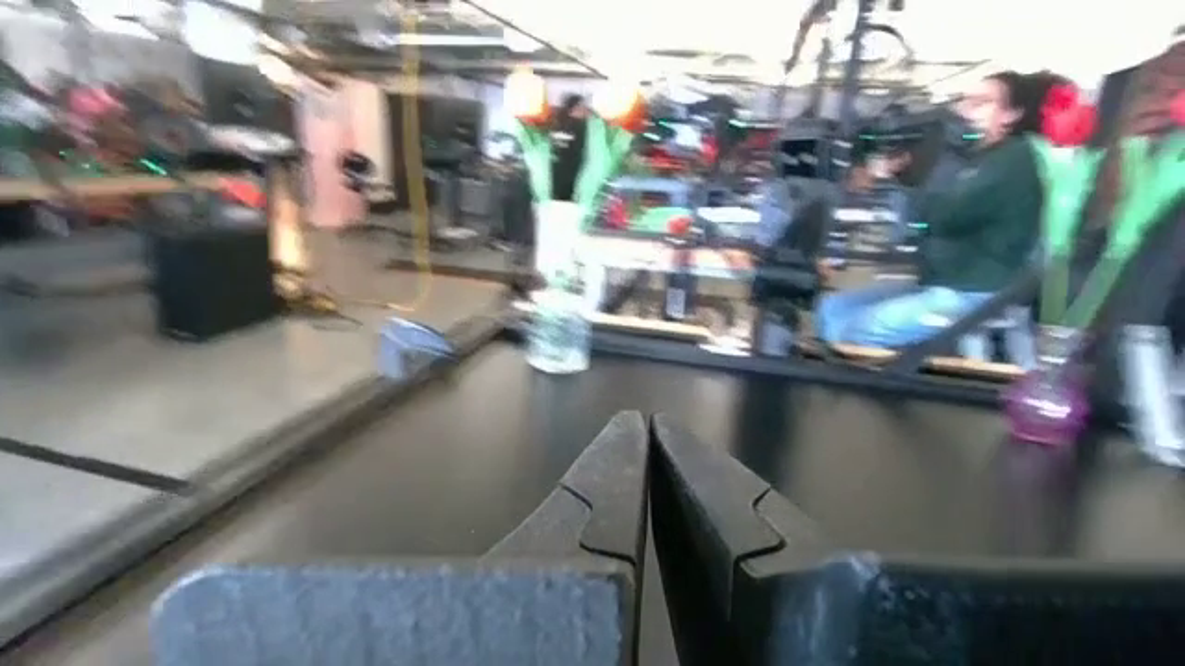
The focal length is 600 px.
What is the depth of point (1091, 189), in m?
0.549
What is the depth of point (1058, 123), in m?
0.485
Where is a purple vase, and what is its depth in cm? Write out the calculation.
Position in the image: (1047, 404)
Edge pixels: (1047, 326), (1047, 444)
Apparent span = 444 − 326 = 118 px
True span ≈ 11.8 cm
Depth = focal length × true span ÷ apparent span = 600 × 11.8 ÷ 118 = 60.0 cm
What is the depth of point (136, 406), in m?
2.545
